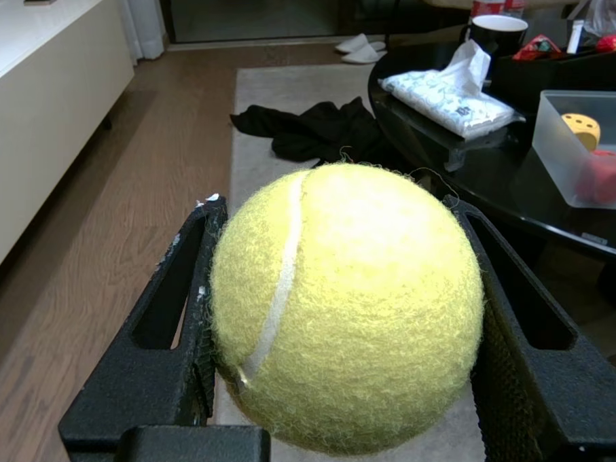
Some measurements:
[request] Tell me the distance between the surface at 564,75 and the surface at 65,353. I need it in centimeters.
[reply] About 100.2 cm, straight-line.
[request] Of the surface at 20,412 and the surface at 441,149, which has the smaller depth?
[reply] the surface at 441,149
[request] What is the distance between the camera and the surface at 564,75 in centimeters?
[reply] It's about 67.0 cm away.
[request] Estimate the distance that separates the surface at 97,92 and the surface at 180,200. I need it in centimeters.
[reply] My estimate is 46.1 cm.
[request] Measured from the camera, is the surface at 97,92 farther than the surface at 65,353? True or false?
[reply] True
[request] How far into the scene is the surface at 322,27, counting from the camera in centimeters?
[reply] The surface at 322,27 sits about 236.5 cm away.
